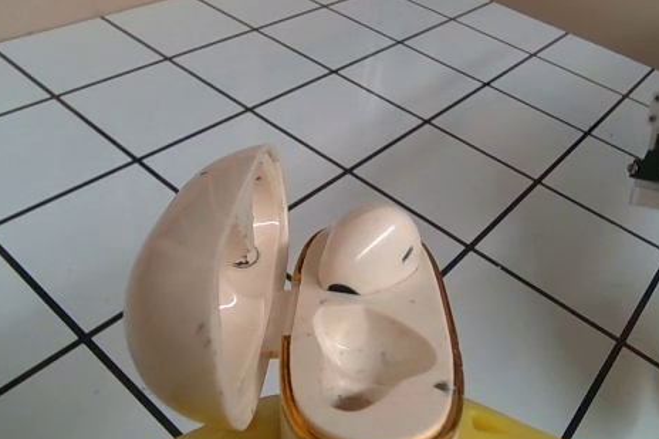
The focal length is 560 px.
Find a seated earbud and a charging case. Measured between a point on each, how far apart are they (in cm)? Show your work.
Seated earbud: at (362, 246), depth ≈ 8.1 cm
Charging case: at (362, 374), depth ≈ 7.4 cm
Offset across the image ≈ 1.6 cm
Depth offset = 8.1 - 7.4 = 0.7 cm
Distance = √(offset across the image² + depth offset²) = √(1.6² + 0.7²) = 1.7 cm
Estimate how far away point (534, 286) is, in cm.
33.5
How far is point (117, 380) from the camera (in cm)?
25.6
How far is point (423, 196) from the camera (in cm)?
38.2
